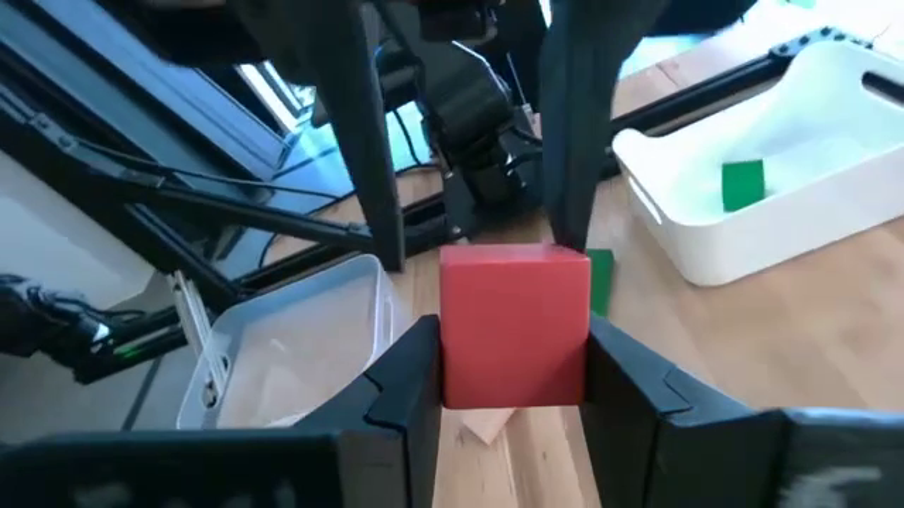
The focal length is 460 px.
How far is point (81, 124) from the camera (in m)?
2.23
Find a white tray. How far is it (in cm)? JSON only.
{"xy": [817, 126], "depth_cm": 40.9}
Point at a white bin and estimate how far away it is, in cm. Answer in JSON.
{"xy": [300, 339], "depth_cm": 52.1}
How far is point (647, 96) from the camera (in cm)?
55.7
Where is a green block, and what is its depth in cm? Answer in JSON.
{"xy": [742, 174], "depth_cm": 38.2}
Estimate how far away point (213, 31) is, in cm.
13.8
